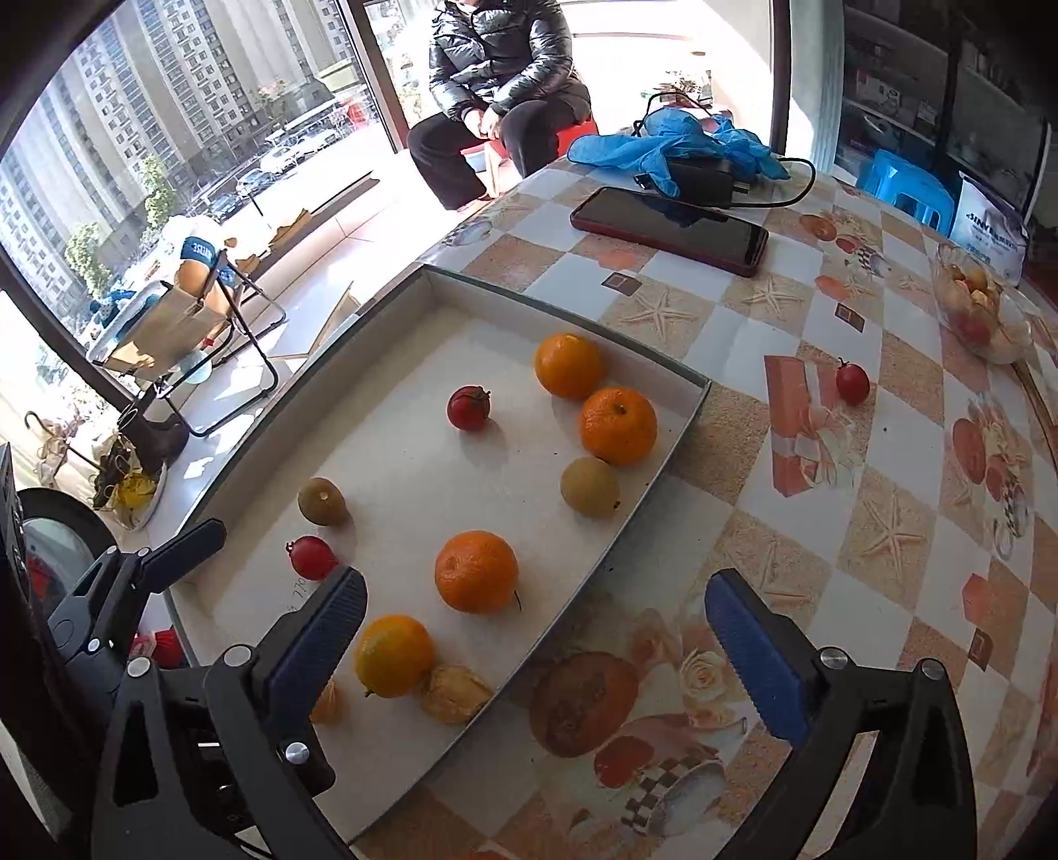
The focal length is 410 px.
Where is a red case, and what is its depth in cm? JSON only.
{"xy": [736, 266], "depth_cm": 24.8}
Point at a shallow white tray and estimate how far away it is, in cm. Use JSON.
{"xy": [362, 419], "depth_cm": 23.8}
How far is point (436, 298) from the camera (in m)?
0.27
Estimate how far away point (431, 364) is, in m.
0.25
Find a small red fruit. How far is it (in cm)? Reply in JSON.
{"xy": [468, 407], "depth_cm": 20.6}
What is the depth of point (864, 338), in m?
0.21
